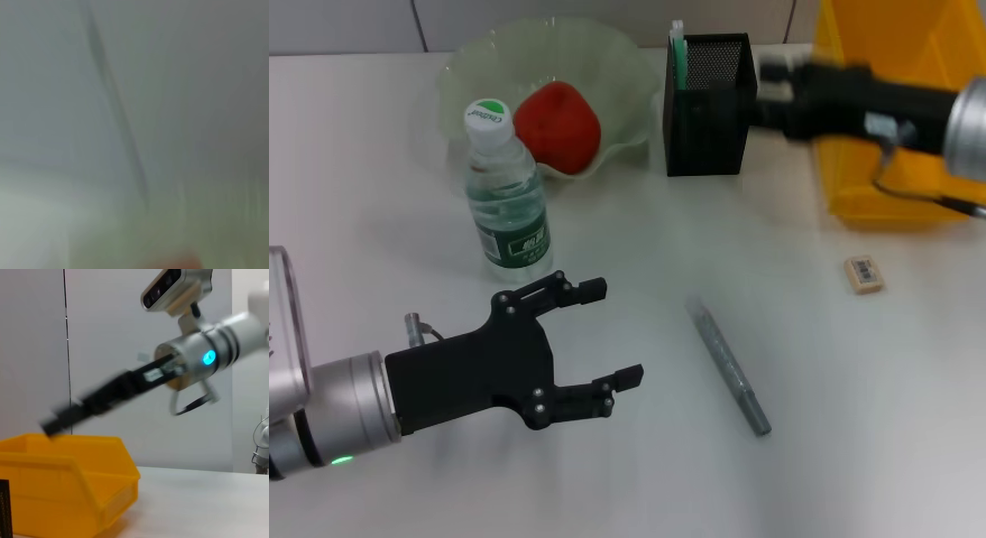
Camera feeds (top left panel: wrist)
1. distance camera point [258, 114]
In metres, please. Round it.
0.45 m
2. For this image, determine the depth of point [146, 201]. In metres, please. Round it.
0.60 m
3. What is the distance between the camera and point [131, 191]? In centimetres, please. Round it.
61 cm
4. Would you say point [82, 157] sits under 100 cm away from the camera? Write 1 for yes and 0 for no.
1
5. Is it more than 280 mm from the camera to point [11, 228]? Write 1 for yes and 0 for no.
1
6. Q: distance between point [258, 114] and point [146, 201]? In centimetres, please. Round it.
18 cm
